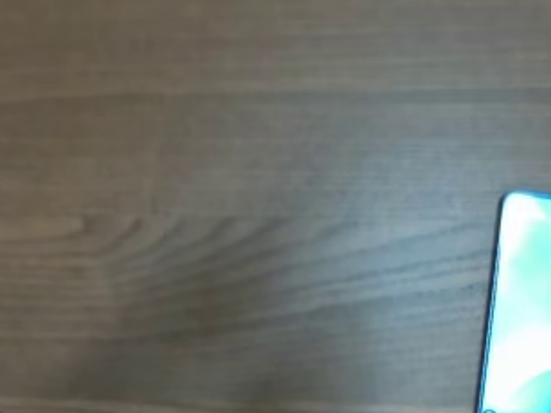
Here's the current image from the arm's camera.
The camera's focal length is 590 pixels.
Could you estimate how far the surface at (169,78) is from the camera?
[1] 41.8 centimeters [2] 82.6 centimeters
1
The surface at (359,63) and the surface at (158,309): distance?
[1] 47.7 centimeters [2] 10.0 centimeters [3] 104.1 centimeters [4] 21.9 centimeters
4
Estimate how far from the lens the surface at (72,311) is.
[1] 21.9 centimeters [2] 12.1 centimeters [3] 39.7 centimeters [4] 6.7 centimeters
3
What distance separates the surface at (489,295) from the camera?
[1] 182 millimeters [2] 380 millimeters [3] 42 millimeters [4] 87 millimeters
2
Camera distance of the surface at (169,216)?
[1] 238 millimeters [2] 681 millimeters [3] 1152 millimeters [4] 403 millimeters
4
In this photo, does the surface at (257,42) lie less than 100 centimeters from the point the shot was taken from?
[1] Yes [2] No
1
